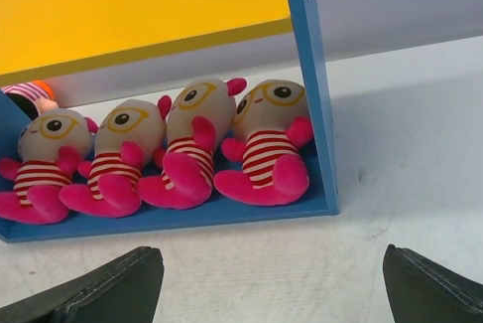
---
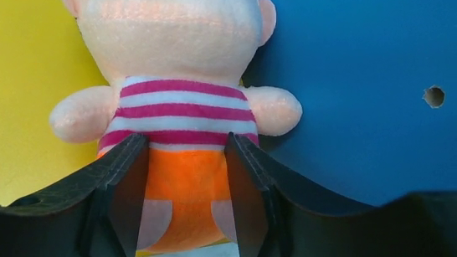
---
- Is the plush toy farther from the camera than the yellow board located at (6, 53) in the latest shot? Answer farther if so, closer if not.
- Closer.
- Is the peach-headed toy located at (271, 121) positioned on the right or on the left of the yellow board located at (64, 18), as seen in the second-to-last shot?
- Right.
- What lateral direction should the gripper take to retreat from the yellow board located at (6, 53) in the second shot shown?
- Right.
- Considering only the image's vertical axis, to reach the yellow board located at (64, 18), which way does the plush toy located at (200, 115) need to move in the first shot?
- Up.
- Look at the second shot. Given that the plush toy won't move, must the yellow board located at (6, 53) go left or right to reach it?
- Right.
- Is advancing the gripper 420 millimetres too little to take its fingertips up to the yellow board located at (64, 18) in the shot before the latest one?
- No.
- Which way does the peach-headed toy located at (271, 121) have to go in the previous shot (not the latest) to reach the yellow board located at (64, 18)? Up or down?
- Up.
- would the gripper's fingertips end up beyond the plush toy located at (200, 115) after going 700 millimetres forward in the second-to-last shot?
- Yes.
